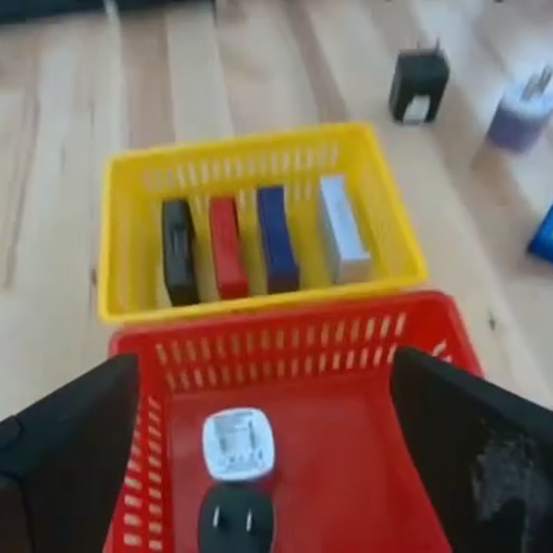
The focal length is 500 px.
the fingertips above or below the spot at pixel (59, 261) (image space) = below
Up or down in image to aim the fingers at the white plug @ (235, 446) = down
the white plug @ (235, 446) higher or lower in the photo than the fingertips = lower
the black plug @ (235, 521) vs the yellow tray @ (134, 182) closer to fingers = the black plug
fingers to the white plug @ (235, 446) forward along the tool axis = 7.7cm
